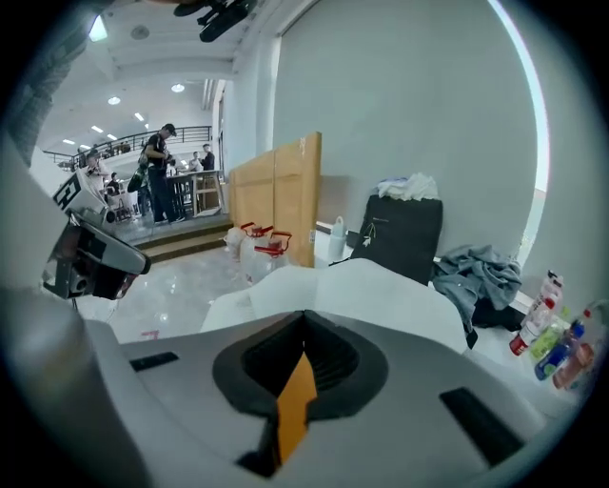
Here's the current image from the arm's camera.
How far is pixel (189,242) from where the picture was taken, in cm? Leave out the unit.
159
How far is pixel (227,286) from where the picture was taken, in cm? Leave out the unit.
111
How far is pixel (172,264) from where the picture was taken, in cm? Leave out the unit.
128
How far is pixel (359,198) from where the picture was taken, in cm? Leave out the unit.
73
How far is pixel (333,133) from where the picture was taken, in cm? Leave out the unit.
73
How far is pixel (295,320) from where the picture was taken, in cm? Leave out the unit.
9
